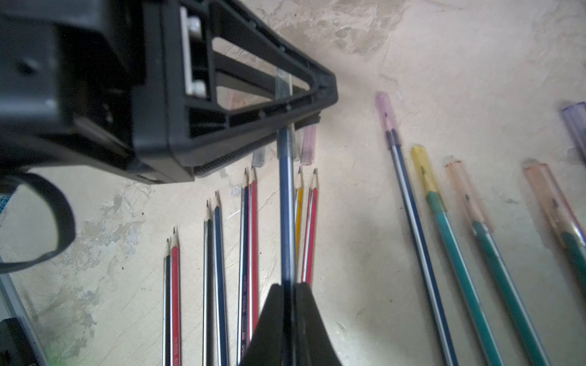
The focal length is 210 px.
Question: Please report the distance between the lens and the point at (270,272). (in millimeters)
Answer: 169 millimeters

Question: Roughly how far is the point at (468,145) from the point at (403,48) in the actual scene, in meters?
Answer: 0.099 meters

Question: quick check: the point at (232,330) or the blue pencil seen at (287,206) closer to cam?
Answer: the blue pencil seen at (287,206)

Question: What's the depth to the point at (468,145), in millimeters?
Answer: 149 millimeters

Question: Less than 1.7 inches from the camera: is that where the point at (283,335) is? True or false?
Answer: false

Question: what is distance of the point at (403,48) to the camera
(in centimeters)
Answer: 18.4 centimeters

